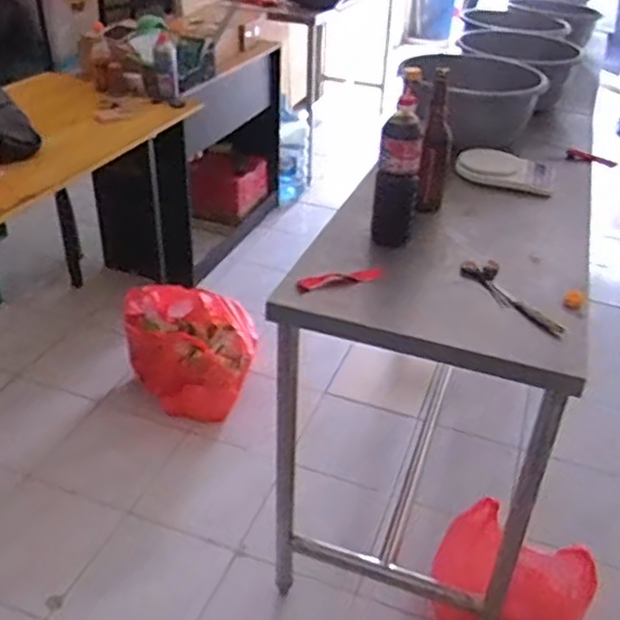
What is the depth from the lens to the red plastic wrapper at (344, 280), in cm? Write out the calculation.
Edges: (295, 286), (382, 272)
Physical span across the line of sight: about 15.0 cm
Apparent span = sqrt((382 - 295)^2 + (286 - 272)^2) = 88 px
Focal length: about 670 px
Depth = focal length * physical span / apparent span = 670 * 15.0 / 88 = 114.2 cm
